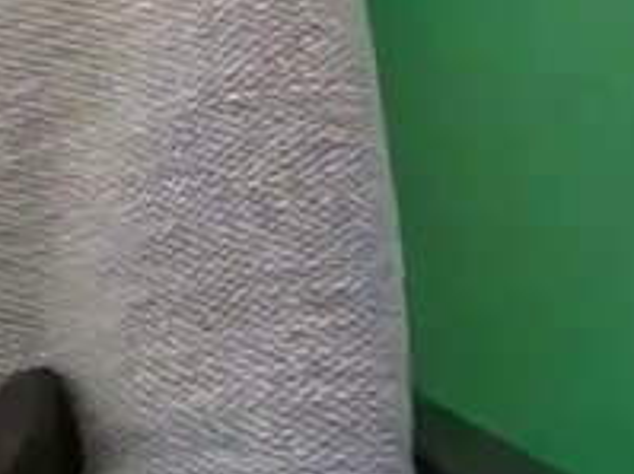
Question: Please tell me the depth of pixel x=221, y=284 as seen from the camera. Round it.
Answer: 10 cm.

Question: How far does pixel x=189, y=459 lie from the point of view of this shot? Round it.
Answer: 10 cm.

Question: Estimate how far from the lens pixel x=106, y=211 is. Round it.
Answer: 11 cm.

Question: From this vantage point, how far off is pixel x=186, y=81? Round it.
Answer: 11 cm.

Question: How far into the scene is pixel x=565, y=376, counting from the camera? Round it.
Answer: 11 cm.

Question: What's the distance to pixel x=606, y=116 from the camera position? Round it.
Answer: 11 cm.

Question: Please report the distance between the lens and pixel x=466, y=230. Round it.
Answer: 11 cm.

